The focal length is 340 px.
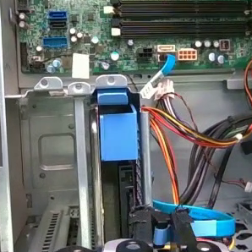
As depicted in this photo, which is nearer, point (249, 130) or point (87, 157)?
point (87, 157)

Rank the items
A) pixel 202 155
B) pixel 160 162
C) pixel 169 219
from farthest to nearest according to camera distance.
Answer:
pixel 160 162
pixel 202 155
pixel 169 219

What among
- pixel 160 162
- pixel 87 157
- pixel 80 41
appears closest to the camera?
pixel 87 157

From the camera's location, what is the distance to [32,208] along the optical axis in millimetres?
346

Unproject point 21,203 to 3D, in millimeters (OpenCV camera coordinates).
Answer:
(-97, 71, 317)

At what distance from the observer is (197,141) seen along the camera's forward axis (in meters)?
0.298

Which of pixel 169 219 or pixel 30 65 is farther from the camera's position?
pixel 30 65

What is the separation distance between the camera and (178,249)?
12.5 centimetres

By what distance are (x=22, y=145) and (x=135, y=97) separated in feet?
0.614

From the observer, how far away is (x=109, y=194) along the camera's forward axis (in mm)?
199

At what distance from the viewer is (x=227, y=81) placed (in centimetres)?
35.4

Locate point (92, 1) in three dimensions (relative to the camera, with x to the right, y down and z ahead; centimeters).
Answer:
(-3.3, -12.3, 32.3)

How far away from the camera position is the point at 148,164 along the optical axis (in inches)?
8.08

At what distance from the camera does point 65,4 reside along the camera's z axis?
1.051 ft

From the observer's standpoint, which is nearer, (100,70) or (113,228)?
(113,228)

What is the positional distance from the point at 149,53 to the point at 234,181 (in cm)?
16.8

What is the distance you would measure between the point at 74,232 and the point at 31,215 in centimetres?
7.7

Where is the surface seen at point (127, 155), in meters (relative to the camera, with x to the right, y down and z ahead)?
(0.001, 0.017, 0.193)

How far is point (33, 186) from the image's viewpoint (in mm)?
346

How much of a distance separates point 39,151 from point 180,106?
0.153 meters

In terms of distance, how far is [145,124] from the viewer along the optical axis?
0.202 meters

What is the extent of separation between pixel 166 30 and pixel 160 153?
0.406 feet

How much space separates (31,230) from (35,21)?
198 millimetres
